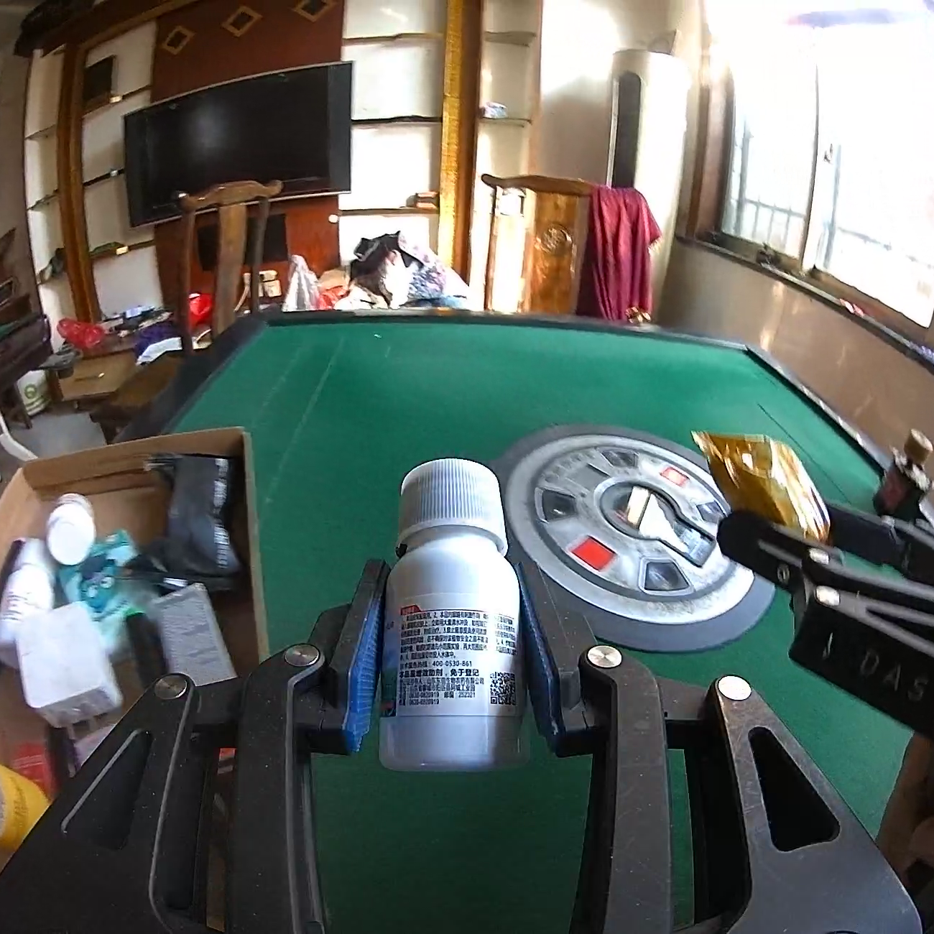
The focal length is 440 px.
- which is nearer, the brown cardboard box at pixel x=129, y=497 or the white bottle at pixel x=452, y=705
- That would be the white bottle.
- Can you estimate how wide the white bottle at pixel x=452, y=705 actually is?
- Probably around 30 millimetres.
